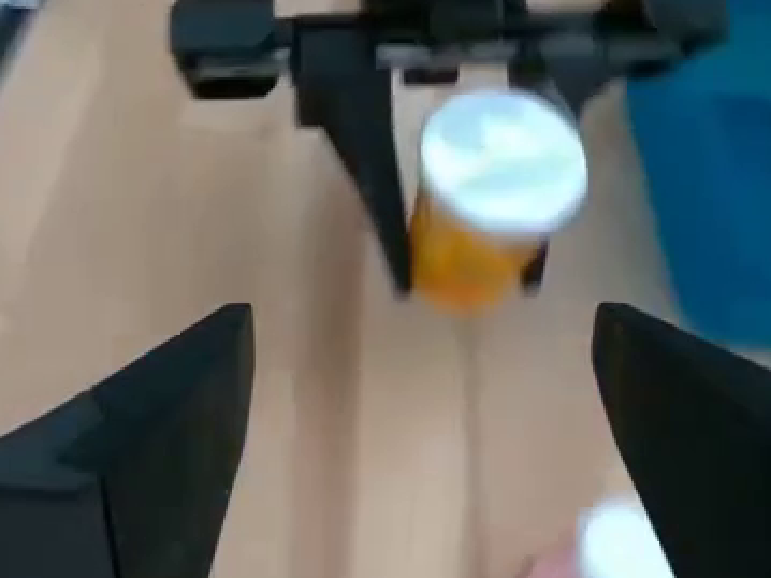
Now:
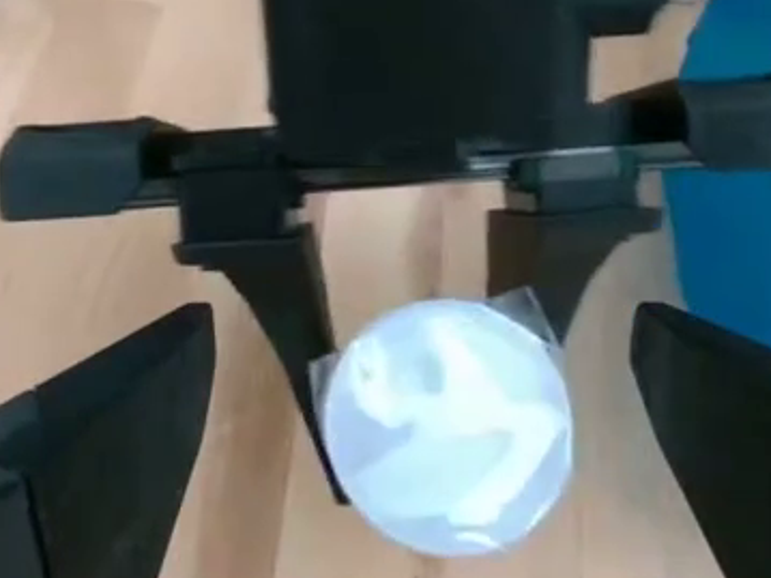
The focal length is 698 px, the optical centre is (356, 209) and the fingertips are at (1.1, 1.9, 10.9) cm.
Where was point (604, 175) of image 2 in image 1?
[584, 53]
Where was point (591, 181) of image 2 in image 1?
[575, 57]
